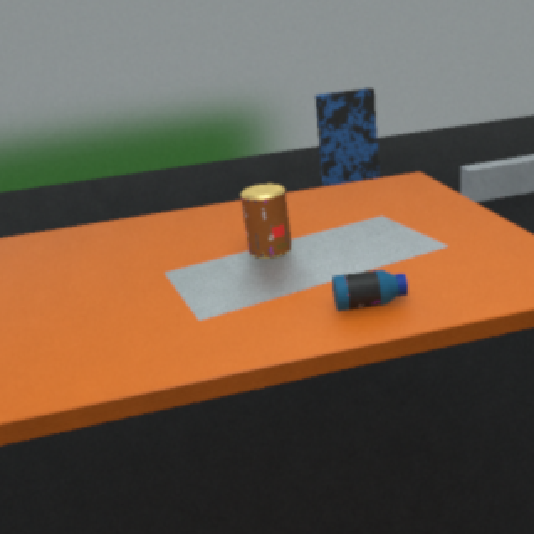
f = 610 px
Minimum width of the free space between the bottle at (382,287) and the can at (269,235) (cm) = 20
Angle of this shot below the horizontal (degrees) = 23
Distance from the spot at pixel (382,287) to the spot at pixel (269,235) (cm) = 27
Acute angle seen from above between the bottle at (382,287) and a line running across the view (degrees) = 3
